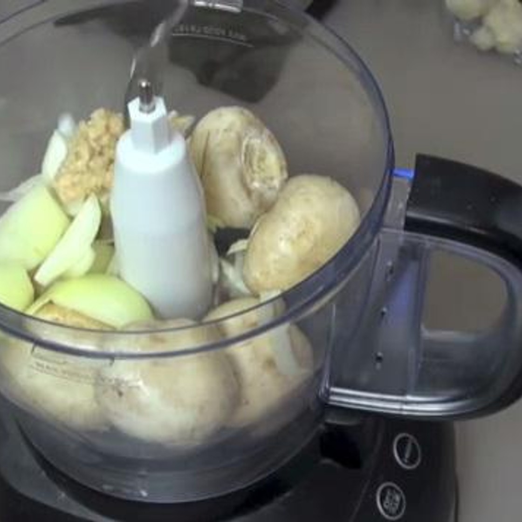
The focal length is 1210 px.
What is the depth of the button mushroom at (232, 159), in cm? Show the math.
Endpoints: (238, 106), (238, 228)
Actual size: about 5.5 cm
Size in pixels = 228 - 106 = 122 px
Distance = focal length * actual size / size in pixels = 1210 * 5.5 / 122 = 54.5 cm
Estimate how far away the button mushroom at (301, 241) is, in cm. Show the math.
Endpoints: (338, 182), (255, 294)
Actual size: about 5.7 cm
Size in pixels = sqrt((338 - 255)^2 + (294 - 182)^2) = 139 px
Distance = focal length * actual size / size in pixels = 1210 * 5.7 / 139 = 49.6 cm
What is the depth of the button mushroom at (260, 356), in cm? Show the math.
Endpoints: (225, 302), (257, 419)
Actual size: about 4.9 cm
Size in pixels = sqrt((257 - 225)^2 + (419 - 302)^2) = 121 px
Distance = focal length * actual size / size in pixels = 1210 * 4.9 / 121 = 49.0 cm
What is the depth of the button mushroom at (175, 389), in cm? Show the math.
Endpoints: (94, 385), (239, 385)
Actual size: about 5.6 cm
Size in pixels = 239 - 94 = 145 px
Distance = focal length * actual size / size in pixels = 1210 * 5.6 / 145 = 46.7 cm
